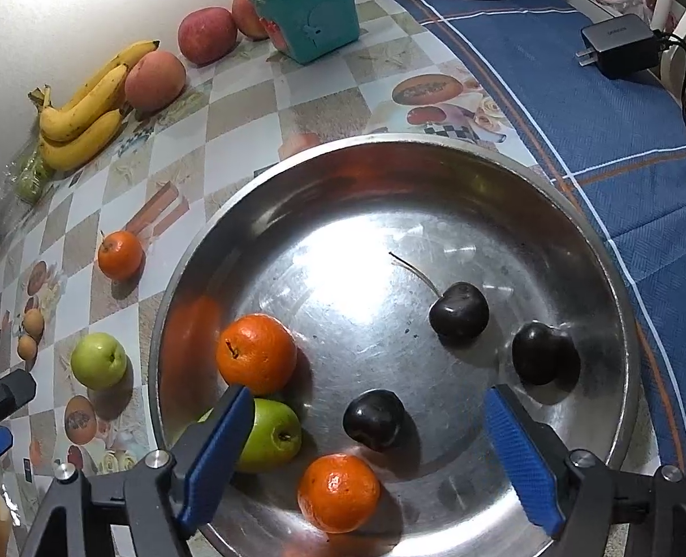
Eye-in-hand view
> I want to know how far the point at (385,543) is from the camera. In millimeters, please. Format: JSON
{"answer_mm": 130}
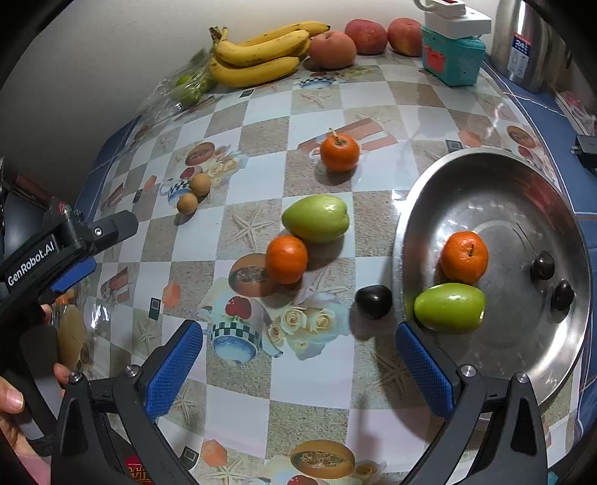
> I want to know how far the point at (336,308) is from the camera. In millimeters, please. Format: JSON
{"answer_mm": 176}
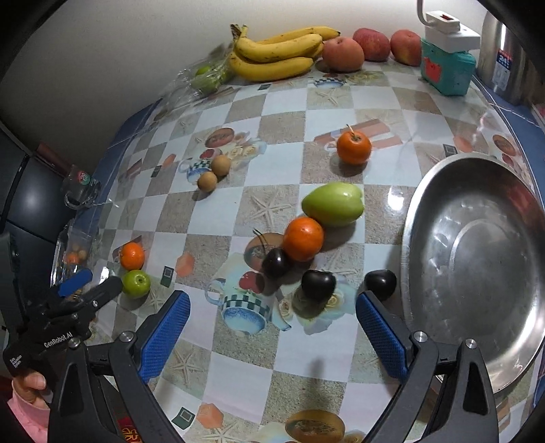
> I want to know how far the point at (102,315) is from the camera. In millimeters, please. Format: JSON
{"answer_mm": 262}
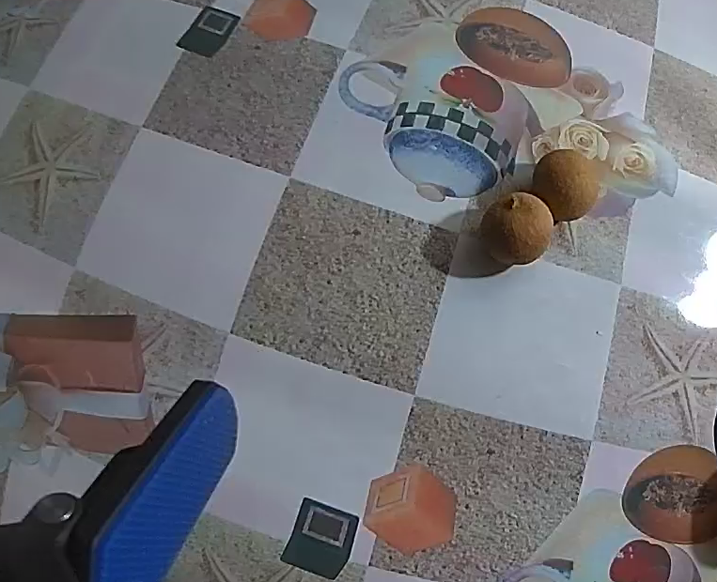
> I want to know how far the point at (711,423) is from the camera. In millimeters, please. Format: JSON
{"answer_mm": 196}
